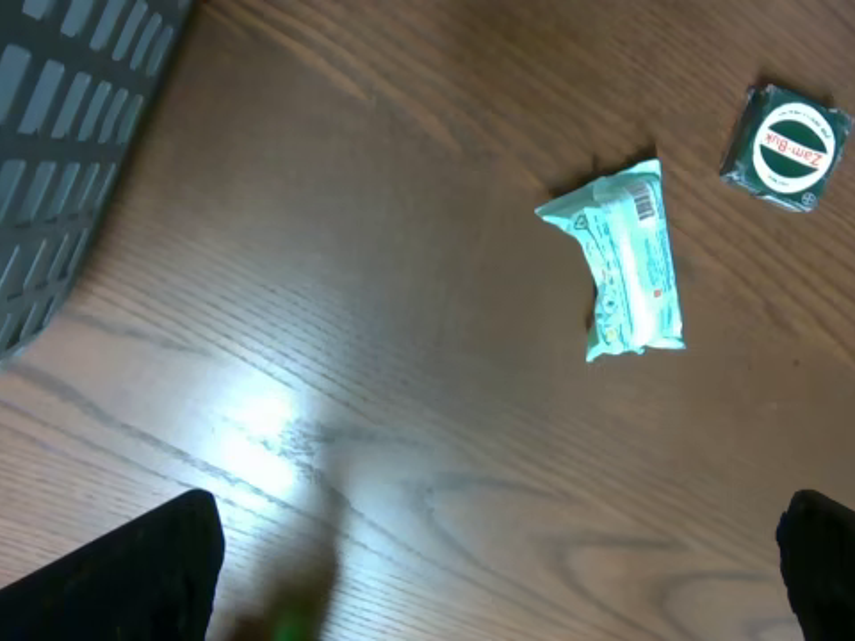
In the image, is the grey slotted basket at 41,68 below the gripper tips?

no

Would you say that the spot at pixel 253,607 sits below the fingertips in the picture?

yes

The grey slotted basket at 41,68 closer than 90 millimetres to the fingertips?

no

